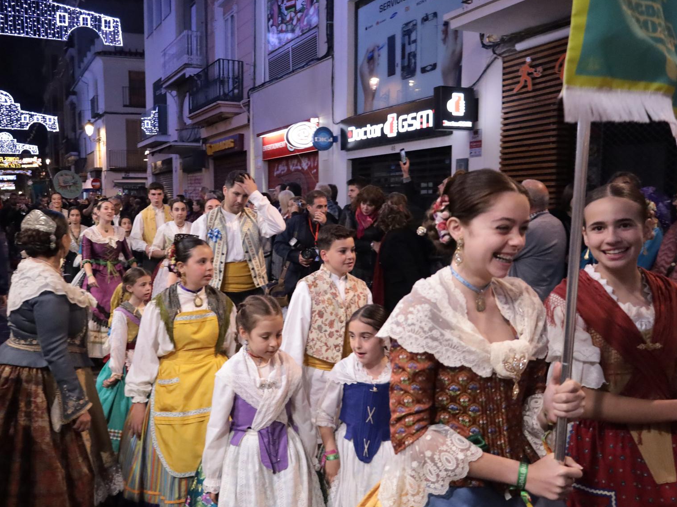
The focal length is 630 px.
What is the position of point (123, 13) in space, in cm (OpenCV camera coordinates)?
(-1285, -1434, 3727)

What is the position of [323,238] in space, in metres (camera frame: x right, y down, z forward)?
(-0.10, -0.10, 4.15)

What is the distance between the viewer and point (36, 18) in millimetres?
13286

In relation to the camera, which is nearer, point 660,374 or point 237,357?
point 660,374

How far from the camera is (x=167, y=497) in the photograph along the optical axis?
3.59 metres

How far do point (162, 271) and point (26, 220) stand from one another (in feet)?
8.74

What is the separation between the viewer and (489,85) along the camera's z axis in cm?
953

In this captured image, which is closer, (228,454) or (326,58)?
(228,454)

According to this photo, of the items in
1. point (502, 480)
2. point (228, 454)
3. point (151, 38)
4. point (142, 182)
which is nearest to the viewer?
point (502, 480)

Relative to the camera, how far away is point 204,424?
3.62 meters

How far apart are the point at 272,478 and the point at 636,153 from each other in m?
6.62

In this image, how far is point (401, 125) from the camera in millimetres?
10947

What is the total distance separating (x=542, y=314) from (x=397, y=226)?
4030 millimetres

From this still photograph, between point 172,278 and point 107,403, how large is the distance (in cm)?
115

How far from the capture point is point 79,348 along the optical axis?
3.67 meters

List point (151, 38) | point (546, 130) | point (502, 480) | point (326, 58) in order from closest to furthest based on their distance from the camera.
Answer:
point (502, 480)
point (546, 130)
point (326, 58)
point (151, 38)

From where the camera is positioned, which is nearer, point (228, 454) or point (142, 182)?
point (228, 454)

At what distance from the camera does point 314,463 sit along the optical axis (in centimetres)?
341

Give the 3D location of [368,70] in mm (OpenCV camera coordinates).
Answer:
(582, -3600, 12604)

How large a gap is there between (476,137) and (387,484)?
27.5 ft

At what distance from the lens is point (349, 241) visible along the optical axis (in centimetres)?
405

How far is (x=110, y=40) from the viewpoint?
1561 cm

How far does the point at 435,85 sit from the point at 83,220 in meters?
8.76
